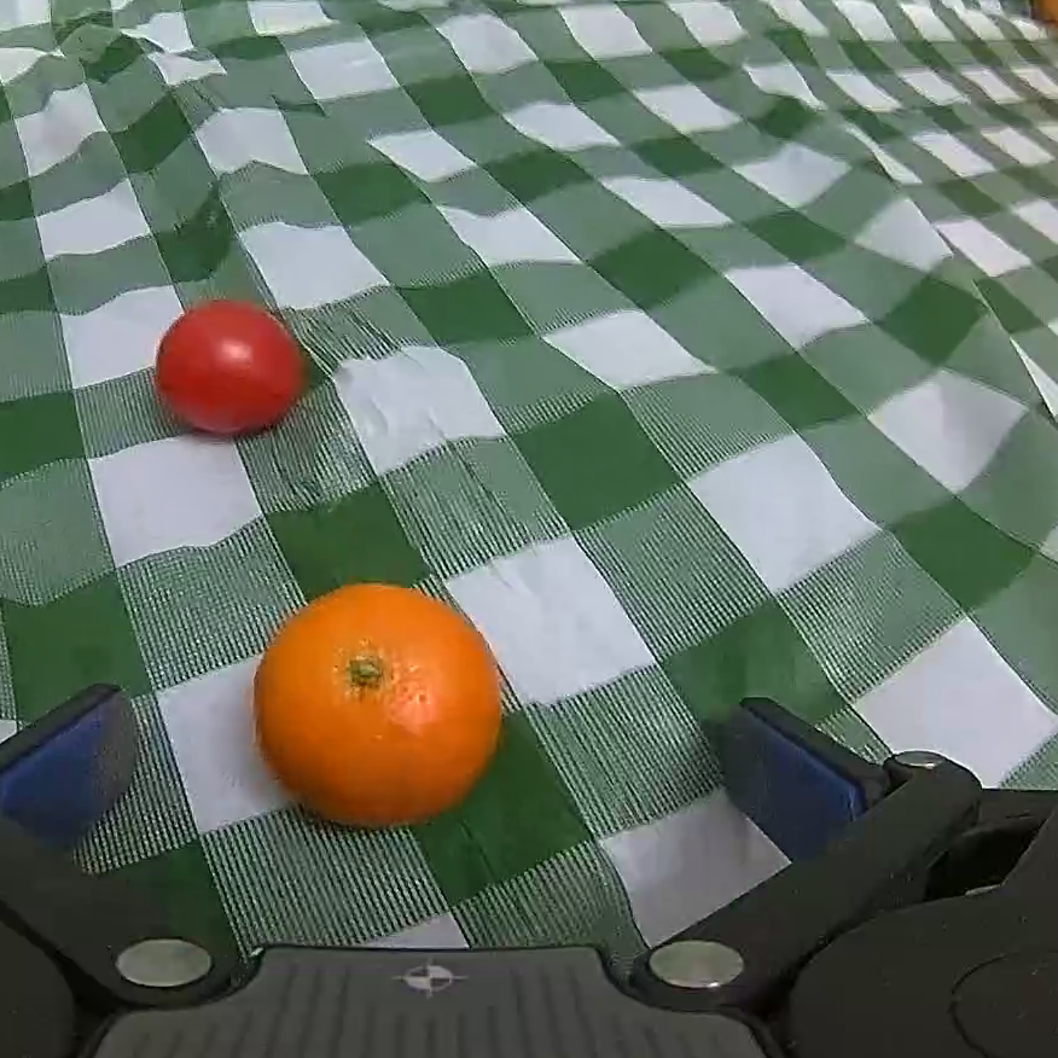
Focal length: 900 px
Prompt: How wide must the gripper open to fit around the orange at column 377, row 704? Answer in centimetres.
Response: Around 3.7 centimetres across.

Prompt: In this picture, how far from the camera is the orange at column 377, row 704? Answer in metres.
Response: About 0.122 metres.

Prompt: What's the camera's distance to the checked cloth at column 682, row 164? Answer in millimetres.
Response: I'd say 279 millimetres.

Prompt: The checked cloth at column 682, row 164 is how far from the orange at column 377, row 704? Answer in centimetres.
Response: My estimate is 22.7 centimetres.

